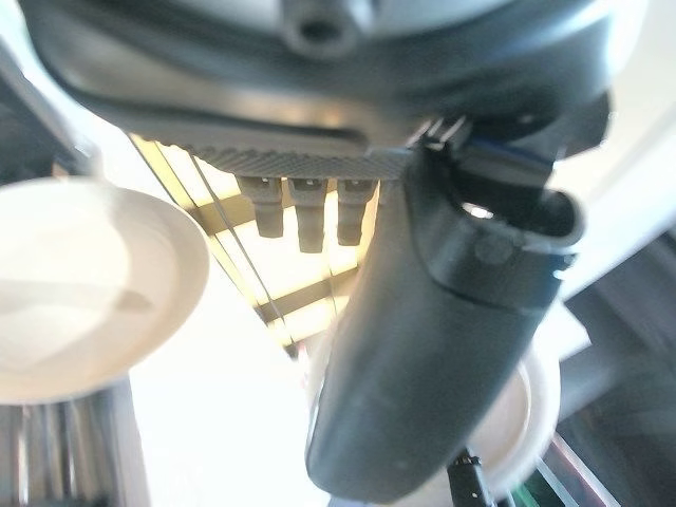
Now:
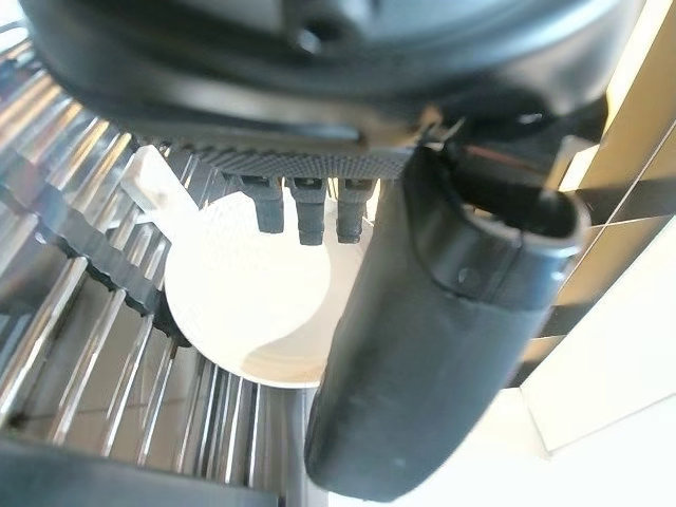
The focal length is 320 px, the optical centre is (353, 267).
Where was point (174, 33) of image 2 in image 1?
on the gripper
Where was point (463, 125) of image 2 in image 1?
on the gripper
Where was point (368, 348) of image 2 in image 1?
on the gripper
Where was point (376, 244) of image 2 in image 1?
on the gripper
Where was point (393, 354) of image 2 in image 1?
on the gripper
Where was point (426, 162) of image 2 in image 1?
on the gripper
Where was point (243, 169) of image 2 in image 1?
on the gripper
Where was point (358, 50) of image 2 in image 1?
on the gripper
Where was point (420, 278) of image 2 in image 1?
on the gripper
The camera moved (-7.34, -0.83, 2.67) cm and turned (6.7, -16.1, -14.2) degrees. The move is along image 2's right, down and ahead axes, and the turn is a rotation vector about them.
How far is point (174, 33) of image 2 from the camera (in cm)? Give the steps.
Same point in image 1: it moves with the camera, so can't triangulate
Depth ~ 4.0 cm
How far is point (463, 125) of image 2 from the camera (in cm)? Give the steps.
Same point in image 1: it moves with the camera, so can't triangulate
Depth ~ 5.2 cm
